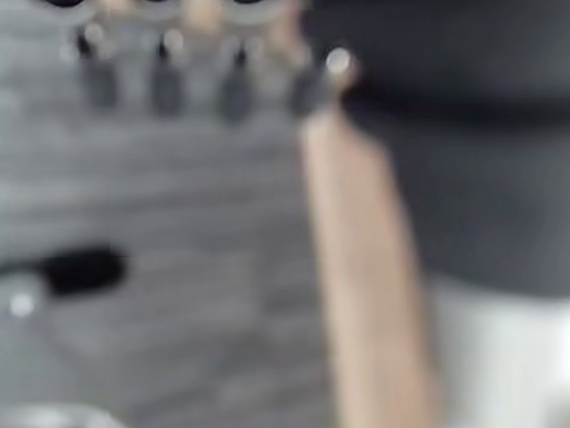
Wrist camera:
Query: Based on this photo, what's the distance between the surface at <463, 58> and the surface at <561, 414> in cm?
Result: I'd say 9.0cm.
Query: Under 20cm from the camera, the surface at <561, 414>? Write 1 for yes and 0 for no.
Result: 1
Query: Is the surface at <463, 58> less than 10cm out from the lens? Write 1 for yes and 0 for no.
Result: 1
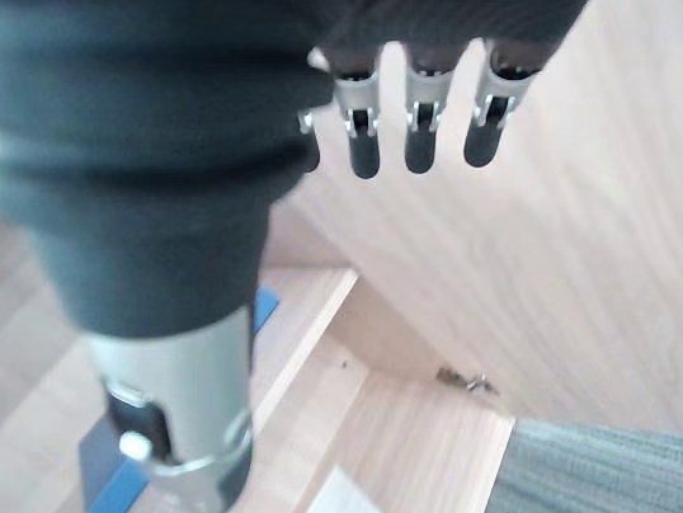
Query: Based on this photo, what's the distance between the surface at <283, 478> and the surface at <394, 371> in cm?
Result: I'd say 26.3cm.
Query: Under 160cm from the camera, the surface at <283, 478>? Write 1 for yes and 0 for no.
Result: 1
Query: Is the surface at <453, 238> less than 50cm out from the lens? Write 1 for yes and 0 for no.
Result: 1
